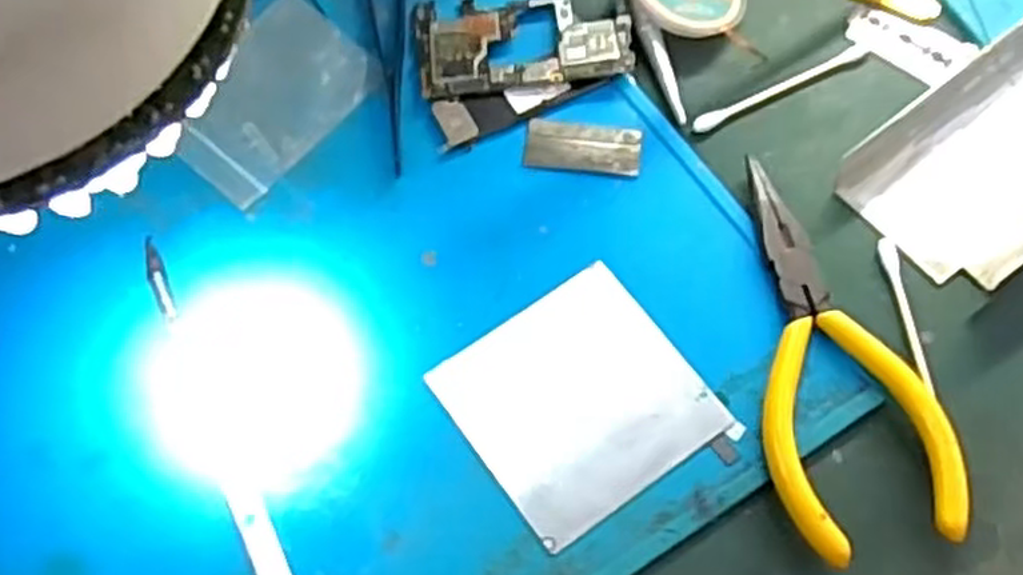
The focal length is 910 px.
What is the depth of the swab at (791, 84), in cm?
31.6
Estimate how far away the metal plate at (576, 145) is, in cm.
30.6
